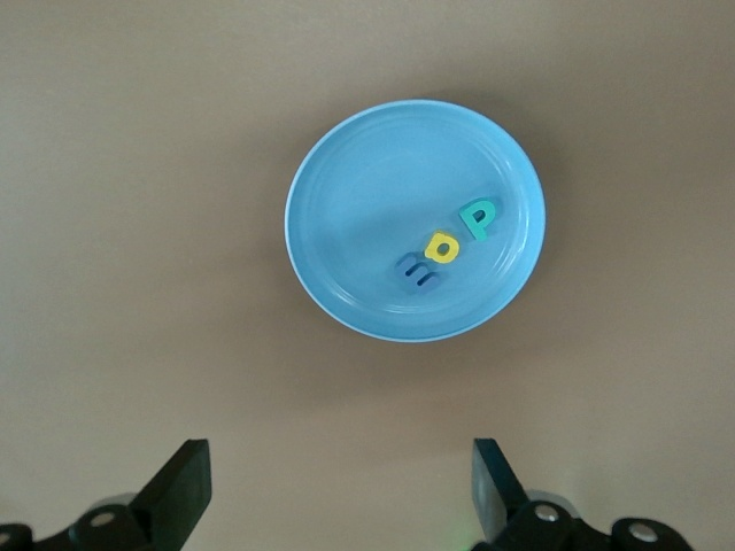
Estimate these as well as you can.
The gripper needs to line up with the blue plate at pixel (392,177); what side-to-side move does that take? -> 2.6 cm to the right, more or less.
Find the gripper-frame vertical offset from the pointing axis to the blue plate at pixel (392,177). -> Go 12.5 cm up.
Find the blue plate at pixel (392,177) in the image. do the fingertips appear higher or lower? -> In the image, the fingertips appear lower than the blue plate at pixel (392,177).
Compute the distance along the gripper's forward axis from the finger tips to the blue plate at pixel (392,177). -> 18.6 cm forward.
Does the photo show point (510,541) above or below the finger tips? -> Point (510,541) appears below the finger tips in the photo.
